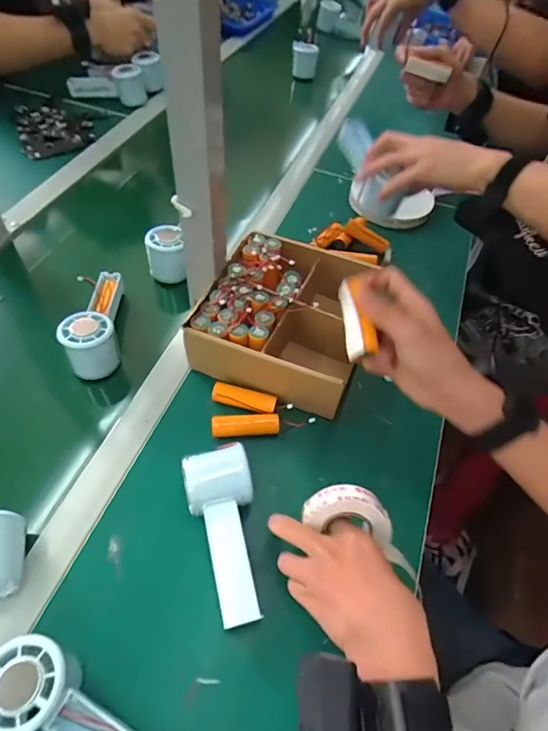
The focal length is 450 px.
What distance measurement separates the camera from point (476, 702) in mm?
391

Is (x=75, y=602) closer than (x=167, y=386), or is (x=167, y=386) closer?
(x=75, y=602)

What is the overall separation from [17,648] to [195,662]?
0.442ft

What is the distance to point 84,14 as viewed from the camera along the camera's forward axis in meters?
0.82

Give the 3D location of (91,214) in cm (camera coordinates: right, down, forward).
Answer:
(-52.5, -43.4, 130.1)

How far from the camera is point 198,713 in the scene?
346 millimetres

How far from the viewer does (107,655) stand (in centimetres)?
35.9

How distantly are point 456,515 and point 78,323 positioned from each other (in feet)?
2.69

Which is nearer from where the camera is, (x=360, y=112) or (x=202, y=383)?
(x=202, y=383)

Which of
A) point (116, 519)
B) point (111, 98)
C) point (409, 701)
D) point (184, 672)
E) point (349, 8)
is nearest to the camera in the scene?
point (409, 701)

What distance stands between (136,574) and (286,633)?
142mm

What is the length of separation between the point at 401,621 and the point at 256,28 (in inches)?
56.94

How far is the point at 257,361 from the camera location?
470 millimetres

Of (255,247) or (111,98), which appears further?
(111,98)

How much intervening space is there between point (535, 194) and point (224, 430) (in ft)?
1.31

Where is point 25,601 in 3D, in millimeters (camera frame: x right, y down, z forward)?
(-219, 208, 398)

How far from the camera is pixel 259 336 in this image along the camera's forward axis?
48.0 cm

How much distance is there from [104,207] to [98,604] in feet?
3.85

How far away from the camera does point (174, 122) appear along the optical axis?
399 millimetres

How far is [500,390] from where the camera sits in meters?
0.37

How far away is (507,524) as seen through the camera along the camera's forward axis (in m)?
0.94

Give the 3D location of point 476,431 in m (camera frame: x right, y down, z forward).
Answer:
(0.169, 0.055, 0.377)

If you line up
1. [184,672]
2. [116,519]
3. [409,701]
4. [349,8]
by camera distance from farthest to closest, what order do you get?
[349,8] → [116,519] → [184,672] → [409,701]
